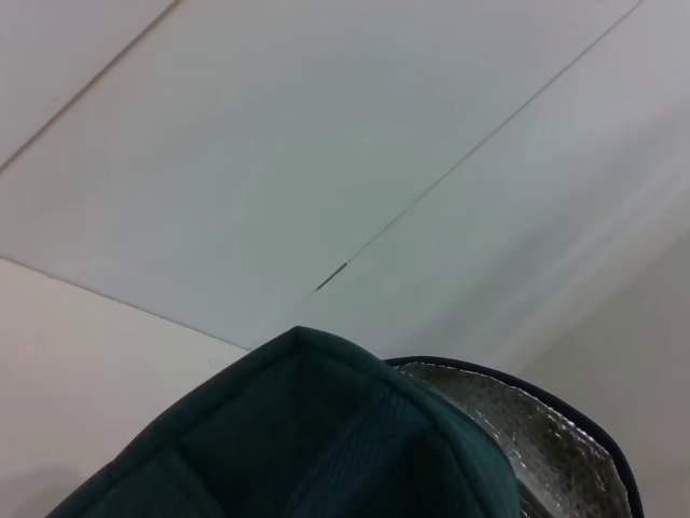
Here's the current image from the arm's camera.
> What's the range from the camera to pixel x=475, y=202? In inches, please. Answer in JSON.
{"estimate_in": 31.0}
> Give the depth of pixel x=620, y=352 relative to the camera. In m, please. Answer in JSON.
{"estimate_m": 1.612}
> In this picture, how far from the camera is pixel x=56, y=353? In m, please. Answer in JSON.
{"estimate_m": 0.408}
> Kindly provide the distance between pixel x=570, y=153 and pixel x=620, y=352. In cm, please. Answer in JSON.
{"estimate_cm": 93.4}
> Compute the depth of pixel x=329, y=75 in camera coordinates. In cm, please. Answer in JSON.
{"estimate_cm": 48.3}
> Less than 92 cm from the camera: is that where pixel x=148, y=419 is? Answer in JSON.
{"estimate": true}
